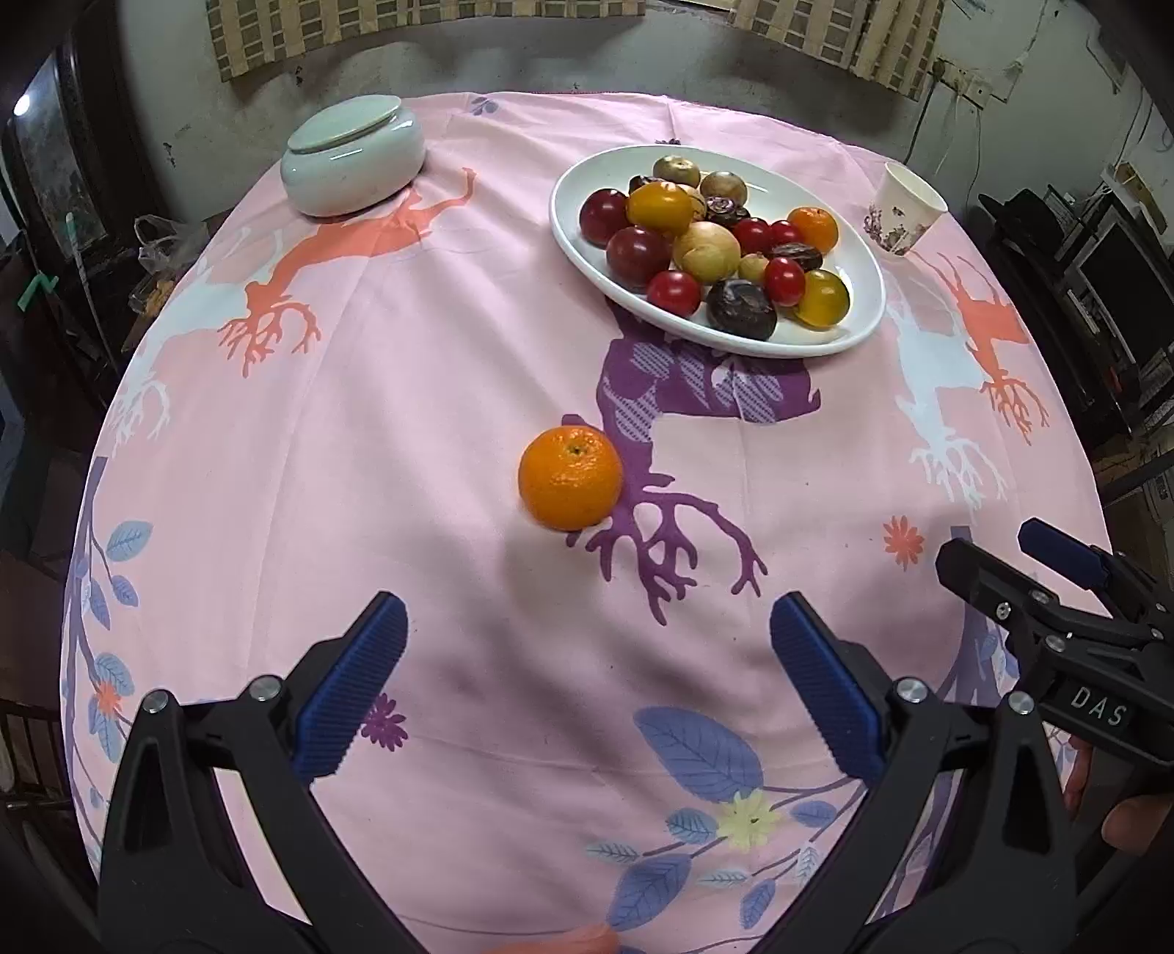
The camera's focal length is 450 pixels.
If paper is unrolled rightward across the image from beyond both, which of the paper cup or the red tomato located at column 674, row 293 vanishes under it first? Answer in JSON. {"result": "the red tomato"}
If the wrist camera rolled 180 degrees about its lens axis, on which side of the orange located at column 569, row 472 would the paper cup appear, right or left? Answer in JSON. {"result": "left"}
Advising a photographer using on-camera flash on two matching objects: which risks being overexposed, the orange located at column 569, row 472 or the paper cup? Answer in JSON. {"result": "the orange"}
